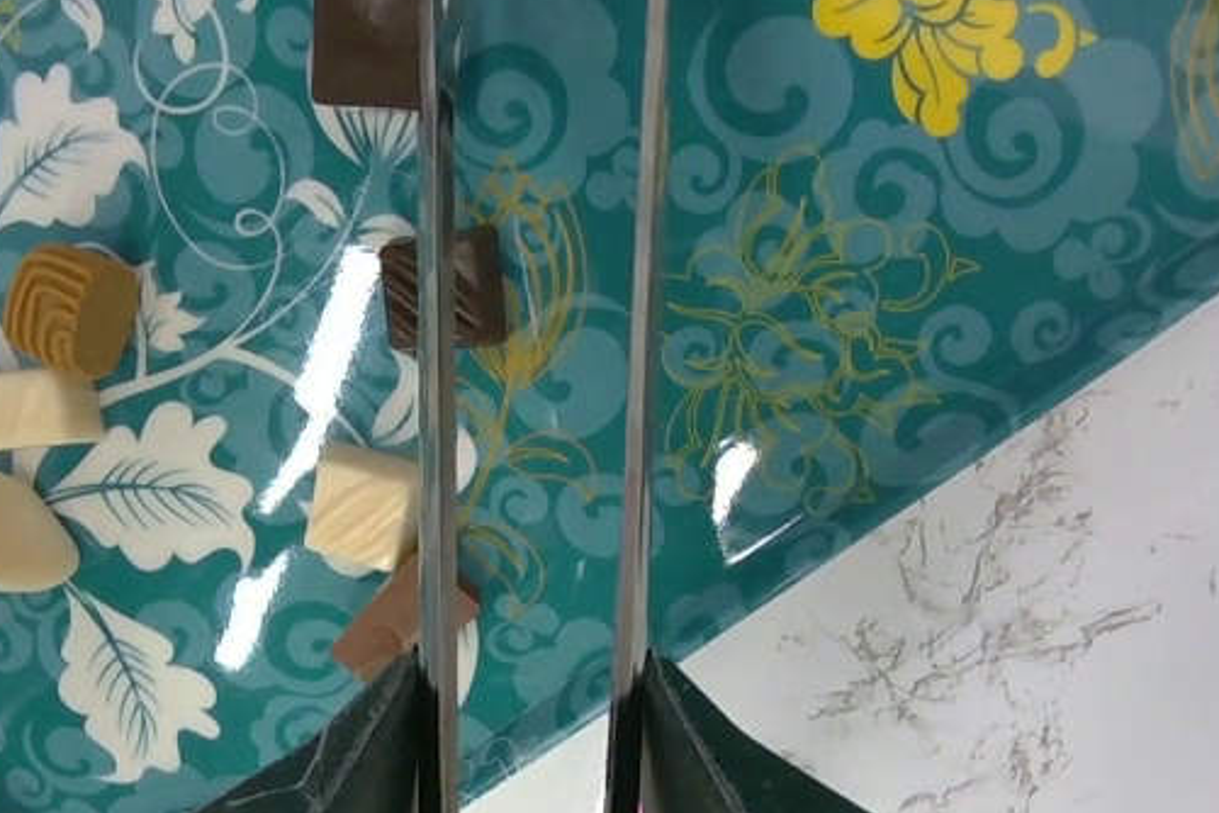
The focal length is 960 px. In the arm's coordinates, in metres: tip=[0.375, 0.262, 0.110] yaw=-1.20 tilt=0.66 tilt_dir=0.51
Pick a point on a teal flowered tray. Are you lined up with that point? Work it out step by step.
Teal flowered tray: at (962, 178)
Going straight down, the gripper lands at: (574, 554)
Offset right in the picture ≈ 0.085 m
Offset up in the picture ≈ 0.087 m
Picture right, in the arm's axes = (cos(yaw), sin(yaw)) = (cos(-1.20), sin(-1.20)) = (0.362, -0.932)
Picture up, in the arm's axes = (-sin(yaw), cos(yaw)) = (0.932, 0.362)
Move = offset right · picture right + offset up · picture up = 0.085 · (0.362, -0.932) + 0.087 · (0.932, 0.362) = (0.112, -0.048) m
Target = tip + move = (0.375, 0.262) + (0.112, -0.048) = (0.487, 0.214) m
Distance to move = √(0.112² + (-0.048)²) = 0.122 m
Lined up (within 0.02 m)? 0.122 ≥ 0.02, so no
